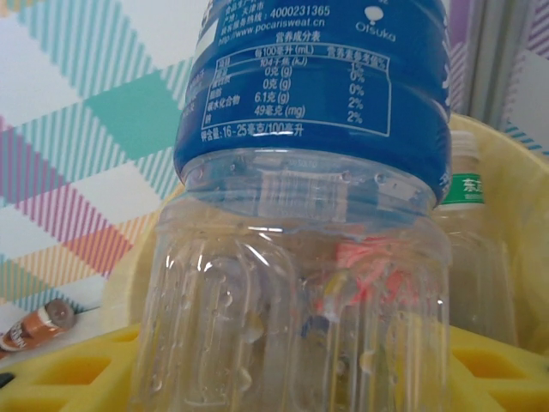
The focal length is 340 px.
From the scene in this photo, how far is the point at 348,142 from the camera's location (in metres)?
0.065

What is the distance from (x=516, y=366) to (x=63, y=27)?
386 mm

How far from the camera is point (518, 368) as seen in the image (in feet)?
0.206

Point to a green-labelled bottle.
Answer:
[467, 258]

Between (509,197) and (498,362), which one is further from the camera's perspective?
(509,197)

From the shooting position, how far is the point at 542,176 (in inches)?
7.27

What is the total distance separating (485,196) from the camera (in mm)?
219

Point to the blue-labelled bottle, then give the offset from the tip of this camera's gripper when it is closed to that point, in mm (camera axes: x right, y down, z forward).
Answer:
(313, 120), offset (7, -52, -28)

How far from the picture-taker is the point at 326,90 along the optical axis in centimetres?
6.6

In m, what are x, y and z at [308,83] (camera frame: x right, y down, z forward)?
(0.007, -0.024, 0.066)

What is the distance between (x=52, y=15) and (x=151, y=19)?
83 millimetres

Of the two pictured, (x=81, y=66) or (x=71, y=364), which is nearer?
(x=71, y=364)

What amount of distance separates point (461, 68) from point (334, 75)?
0.407 meters

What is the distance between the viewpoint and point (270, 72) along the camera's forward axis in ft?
0.226

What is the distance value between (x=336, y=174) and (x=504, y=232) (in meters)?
0.199

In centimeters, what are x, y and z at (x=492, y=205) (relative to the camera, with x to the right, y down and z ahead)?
(14.5, -0.1, 21.8)

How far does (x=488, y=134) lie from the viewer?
8.35 inches

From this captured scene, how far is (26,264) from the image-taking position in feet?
1.695
